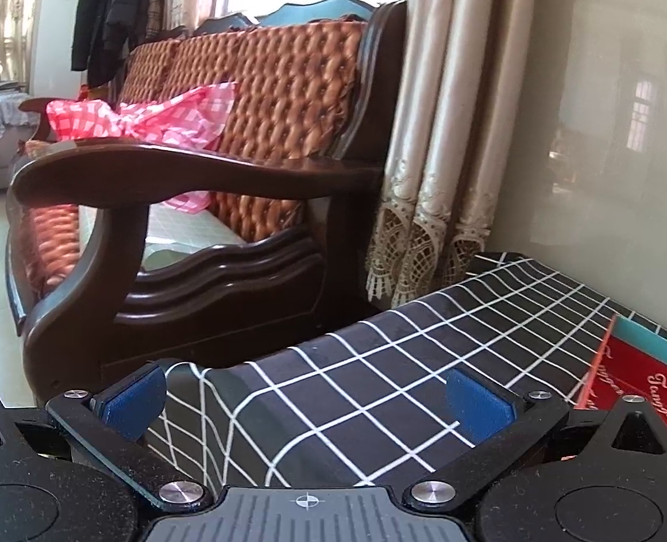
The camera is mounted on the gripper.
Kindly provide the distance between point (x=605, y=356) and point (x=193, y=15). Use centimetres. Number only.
173.1
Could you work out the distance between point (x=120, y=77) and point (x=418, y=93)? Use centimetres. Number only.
175.9
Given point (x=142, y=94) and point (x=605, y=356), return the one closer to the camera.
point (x=605, y=356)
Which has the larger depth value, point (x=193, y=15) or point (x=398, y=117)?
point (x=193, y=15)
